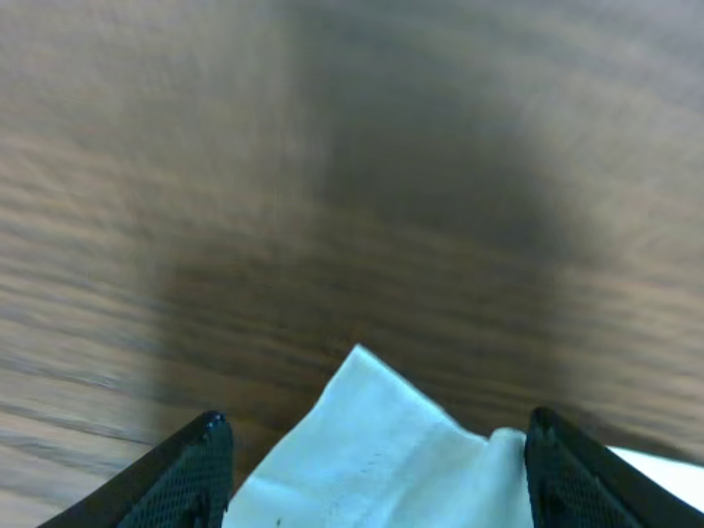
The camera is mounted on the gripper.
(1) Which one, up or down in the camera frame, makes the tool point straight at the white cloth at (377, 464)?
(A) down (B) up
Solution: (A) down
